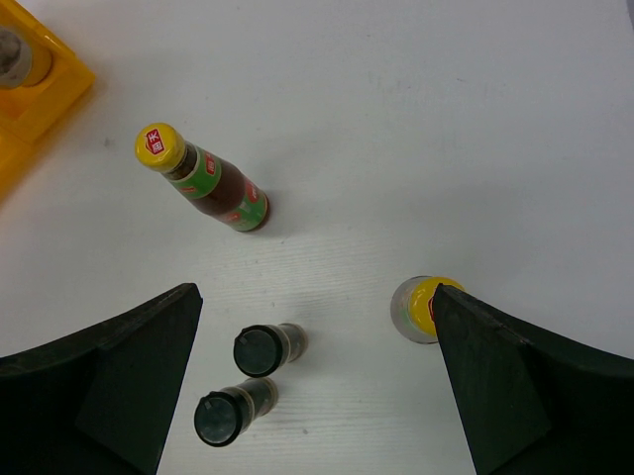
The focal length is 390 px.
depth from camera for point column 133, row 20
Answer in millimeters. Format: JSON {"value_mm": 526}
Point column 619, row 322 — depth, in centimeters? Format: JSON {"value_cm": 35.4}
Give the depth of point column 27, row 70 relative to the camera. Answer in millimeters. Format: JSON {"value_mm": 463}
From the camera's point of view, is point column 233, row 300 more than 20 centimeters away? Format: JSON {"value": true}
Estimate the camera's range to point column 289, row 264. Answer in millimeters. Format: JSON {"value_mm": 422}
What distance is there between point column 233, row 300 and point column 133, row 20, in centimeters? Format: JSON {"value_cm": 41.0}
